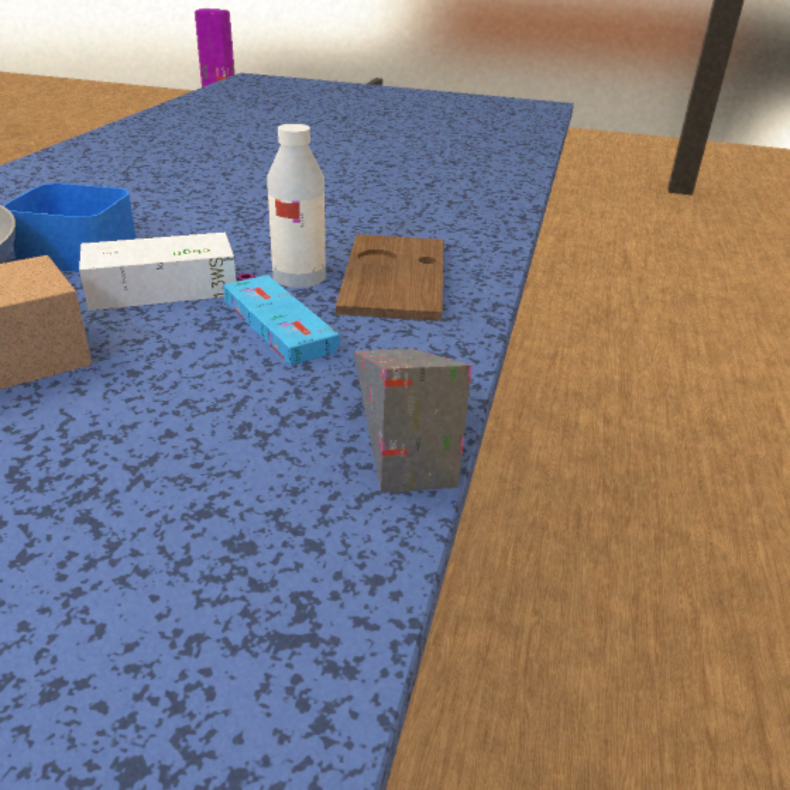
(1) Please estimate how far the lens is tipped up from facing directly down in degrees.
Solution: Approximately 57 deg
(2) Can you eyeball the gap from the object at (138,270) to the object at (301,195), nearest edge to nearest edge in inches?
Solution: Approximately 1.6 inches
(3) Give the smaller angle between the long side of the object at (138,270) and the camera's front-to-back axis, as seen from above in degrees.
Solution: Approximately 70 deg
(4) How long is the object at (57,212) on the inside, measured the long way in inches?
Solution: Approximately 4.0 inches
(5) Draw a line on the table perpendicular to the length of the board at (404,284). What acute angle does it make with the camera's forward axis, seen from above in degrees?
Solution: Approximately 86 deg
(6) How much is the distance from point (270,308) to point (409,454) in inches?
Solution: Approximately 10.2 inches
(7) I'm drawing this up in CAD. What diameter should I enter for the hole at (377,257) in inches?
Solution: Approximately 1.7 inches
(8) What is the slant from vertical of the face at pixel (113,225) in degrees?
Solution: Approximately 0 deg
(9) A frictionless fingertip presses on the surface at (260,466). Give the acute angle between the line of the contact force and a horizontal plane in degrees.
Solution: Approximately 90 deg
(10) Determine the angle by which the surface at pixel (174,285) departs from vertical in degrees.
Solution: Approximately 0 deg
